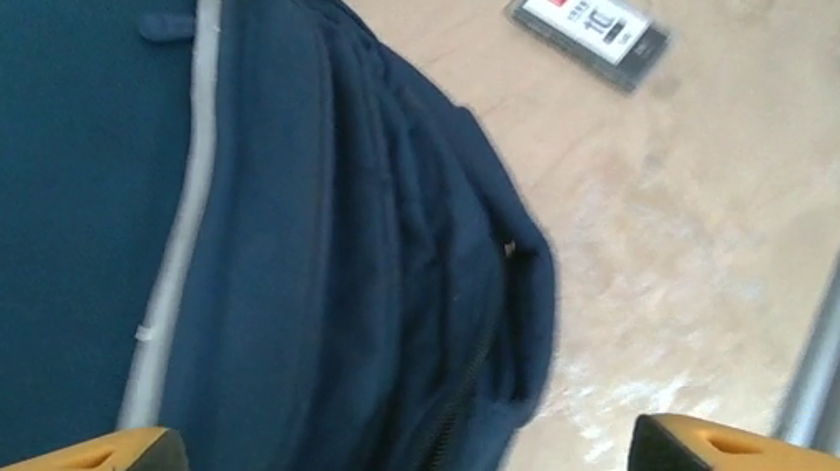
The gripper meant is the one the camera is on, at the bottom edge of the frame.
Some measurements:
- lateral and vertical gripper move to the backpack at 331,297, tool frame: left 2.5 cm and down 4.5 cm
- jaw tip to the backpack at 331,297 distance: 12.0 cm
